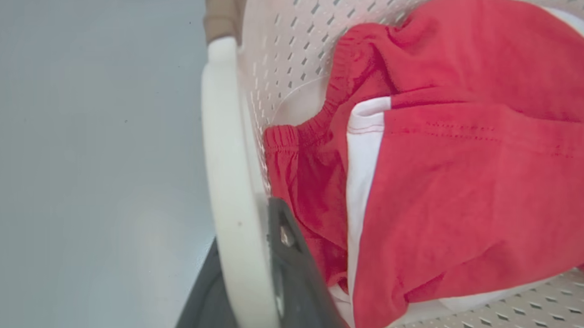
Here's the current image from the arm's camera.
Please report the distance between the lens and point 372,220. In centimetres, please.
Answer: 17.1 cm
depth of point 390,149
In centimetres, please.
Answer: 16.4 cm
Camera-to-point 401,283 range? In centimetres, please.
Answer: 16.8 cm
